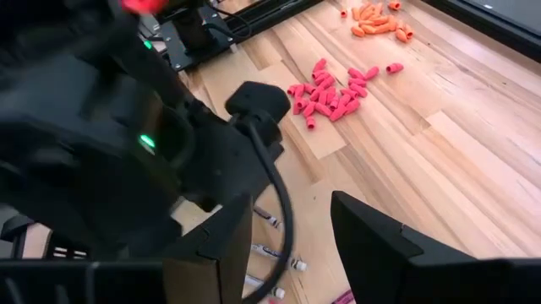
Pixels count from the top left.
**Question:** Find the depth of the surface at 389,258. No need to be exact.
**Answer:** Approximately 0.07 metres

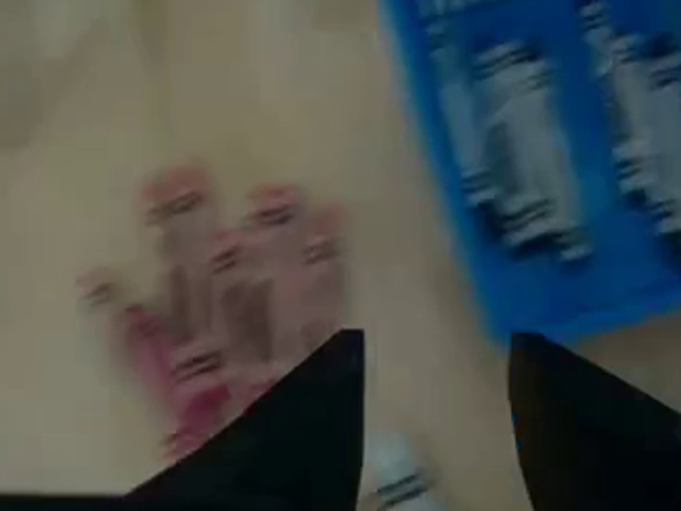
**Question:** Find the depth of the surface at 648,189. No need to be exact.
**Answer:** Approximately 0.22 metres

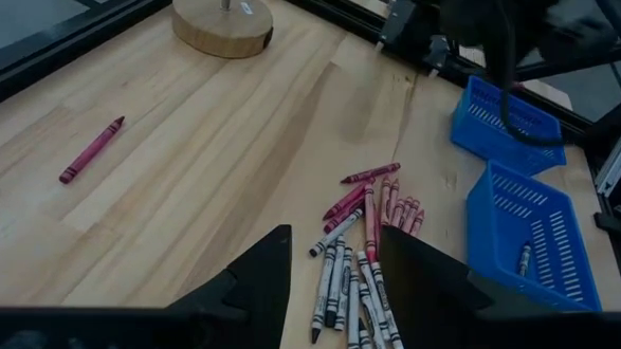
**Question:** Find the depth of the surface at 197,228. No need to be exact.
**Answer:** Approximately 0.31 metres

